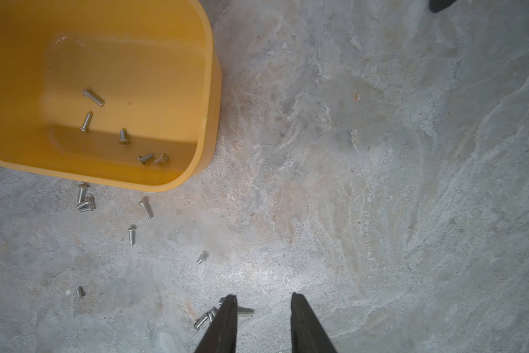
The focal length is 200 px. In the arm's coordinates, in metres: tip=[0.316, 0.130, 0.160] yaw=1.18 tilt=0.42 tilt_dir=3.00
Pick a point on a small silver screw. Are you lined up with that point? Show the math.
Small silver screw: at (89, 115)
Spot straight below the gripper: (278, 226)
Error right in the picture ≈ -0.238 m
Error up in the picture ≈ 0.125 m
Picture right, in the arm's axes = (cos(yaw), sin(yaw)) = (cos(1.18), sin(1.18)) = (0.381, 0.925)
Picture up, in the arm's axes = (-sin(yaw), cos(yaw)) = (-0.925, 0.381)
Move = error right × picture right + error up × picture up = -0.238 × (0.381, 0.925) + 0.125 × (-0.925, 0.381) = (-0.206, -0.173) m
New position = tip + move = (0.316, 0.130) + (-0.206, -0.173) = (0.110, -0.043) m
Distance to move = √((-0.206)² + (-0.173)²) = 0.269 m
Lined up (within 0.02 m)? 0.269 ≥ 0.02, so no
